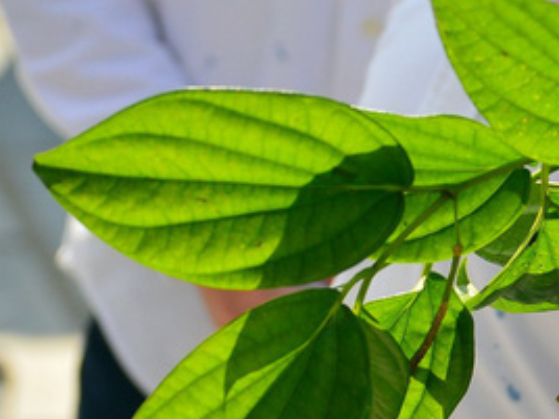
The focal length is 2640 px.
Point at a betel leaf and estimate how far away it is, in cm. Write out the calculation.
Position in the image: (236, 186)
Edges: (36, 169), (403, 190)
Size in pixels = √((403 − 36)² + (190 − 169)²) = 368 px
Real size ≈ 12.4 cm
Distance from the camera = focal length × real size ÷ size in pixels = 2640 × 12.4 ÷ 368 = 89.0 cm
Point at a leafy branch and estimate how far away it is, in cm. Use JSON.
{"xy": [418, 211], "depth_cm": 91.5}
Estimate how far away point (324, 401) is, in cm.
89.6
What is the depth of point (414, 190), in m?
0.903
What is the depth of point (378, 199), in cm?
89.7
